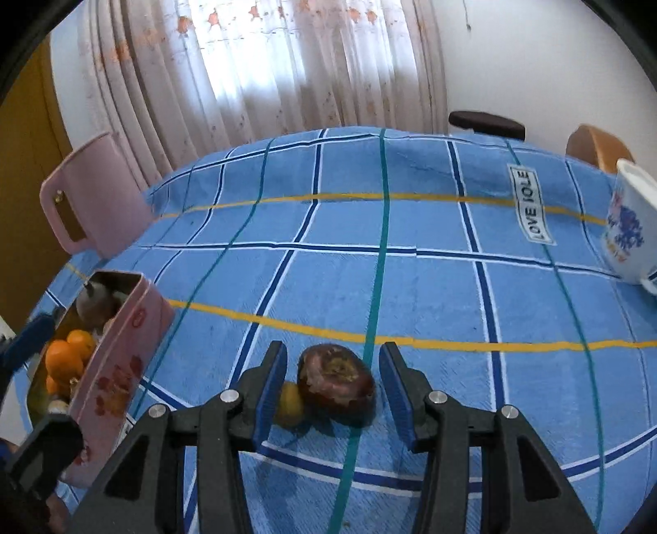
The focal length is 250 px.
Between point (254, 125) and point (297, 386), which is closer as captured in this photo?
point (297, 386)

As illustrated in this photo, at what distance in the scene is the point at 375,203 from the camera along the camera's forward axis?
241 millimetres

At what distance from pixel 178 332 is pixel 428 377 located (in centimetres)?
18.4

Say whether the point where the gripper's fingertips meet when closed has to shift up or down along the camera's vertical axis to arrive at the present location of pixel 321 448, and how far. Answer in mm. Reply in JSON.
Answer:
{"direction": "down", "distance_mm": 46}

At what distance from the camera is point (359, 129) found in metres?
0.265

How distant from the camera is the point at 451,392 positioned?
11.1cm

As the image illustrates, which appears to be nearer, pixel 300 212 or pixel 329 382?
pixel 329 382

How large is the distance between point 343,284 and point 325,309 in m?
0.024

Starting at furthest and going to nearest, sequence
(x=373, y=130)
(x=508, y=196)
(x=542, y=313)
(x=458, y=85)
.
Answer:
(x=458, y=85) > (x=373, y=130) > (x=508, y=196) > (x=542, y=313)

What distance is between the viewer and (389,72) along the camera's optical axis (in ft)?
4.003

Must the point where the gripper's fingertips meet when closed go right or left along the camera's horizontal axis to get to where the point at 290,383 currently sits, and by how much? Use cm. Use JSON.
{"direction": "left", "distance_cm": 2.1}

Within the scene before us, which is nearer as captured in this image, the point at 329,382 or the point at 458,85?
the point at 329,382

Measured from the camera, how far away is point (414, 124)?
5.122ft

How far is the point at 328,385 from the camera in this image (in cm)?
10.4

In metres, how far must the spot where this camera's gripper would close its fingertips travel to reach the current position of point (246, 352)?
0.060

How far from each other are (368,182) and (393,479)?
0.837ft

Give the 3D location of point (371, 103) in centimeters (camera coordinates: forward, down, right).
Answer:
(126.3, -111.2, 25.0)

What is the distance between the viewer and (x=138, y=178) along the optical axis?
0.667 meters

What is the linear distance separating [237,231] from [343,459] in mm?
242

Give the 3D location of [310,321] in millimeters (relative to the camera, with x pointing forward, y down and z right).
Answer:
(162, 25, -13)

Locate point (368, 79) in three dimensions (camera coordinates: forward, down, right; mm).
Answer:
(1153, -1235, 227)

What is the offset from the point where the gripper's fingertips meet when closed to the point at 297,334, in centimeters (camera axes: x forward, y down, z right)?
(2.7, -0.4, -2.3)

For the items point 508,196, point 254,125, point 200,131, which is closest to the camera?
point 508,196

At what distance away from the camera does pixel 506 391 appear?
0.332 feet

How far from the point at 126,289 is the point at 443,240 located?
0.306 m

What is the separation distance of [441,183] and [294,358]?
0.212 metres

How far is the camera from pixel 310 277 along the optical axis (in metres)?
0.189
